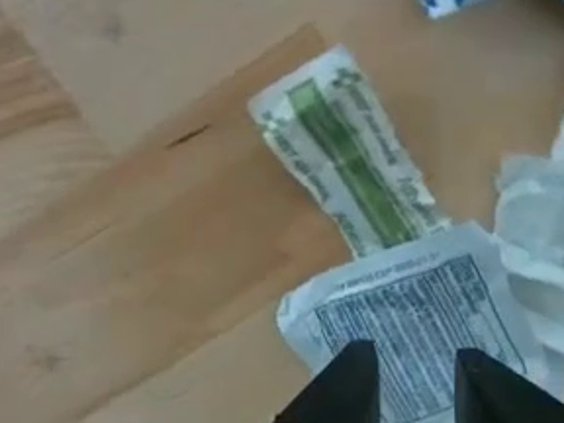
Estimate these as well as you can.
Mirror the photo across its vertical centre line. From the green-striped packet at (318, 116), which way is the white printed packet at (420, 298) now, left or right?
Left

After a quarter turn clockwise of the image, which of the green-striped packet at (318, 116) or the white printed packet at (420, 298) lies closer to the right edge?
The green-striped packet

In the picture, if the green-striped packet at (318, 116) slid a little to the left, would the sideways gap between the green-striped packet at (318, 116) and the white printed packet at (420, 298) widen?
Yes

